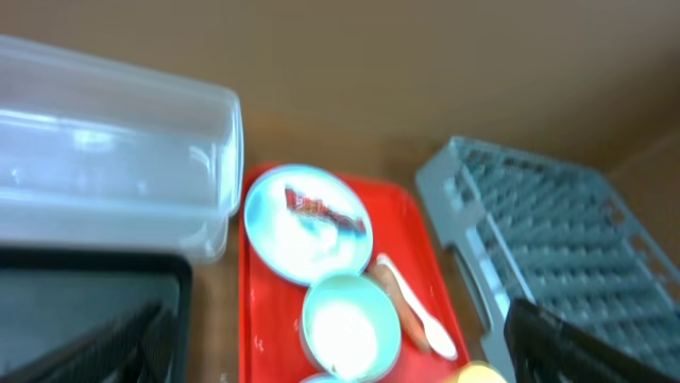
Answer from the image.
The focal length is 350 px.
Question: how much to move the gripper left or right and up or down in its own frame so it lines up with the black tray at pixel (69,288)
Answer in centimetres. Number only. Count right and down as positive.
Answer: (-25.7, 15.2)

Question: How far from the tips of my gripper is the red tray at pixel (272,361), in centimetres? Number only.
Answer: 31.1

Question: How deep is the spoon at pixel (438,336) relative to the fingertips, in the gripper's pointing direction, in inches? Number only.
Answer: 10.0

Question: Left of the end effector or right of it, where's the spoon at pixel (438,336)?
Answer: right

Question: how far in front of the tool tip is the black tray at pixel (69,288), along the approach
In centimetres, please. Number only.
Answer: 17.9

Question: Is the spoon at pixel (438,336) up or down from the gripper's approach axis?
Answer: down

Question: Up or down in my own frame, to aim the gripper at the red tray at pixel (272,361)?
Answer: down

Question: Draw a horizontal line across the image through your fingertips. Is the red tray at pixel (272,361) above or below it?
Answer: below

